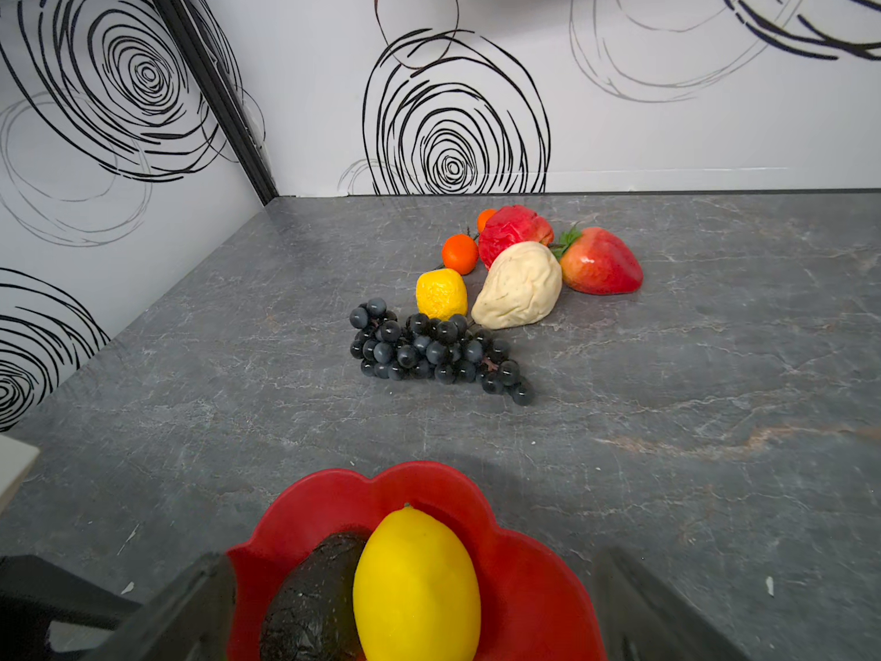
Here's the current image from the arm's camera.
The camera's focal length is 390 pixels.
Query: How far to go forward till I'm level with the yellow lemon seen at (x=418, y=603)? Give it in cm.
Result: 5.7
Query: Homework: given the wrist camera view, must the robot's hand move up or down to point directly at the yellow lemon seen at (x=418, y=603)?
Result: down
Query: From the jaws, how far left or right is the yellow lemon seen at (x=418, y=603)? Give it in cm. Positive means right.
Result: 0.2
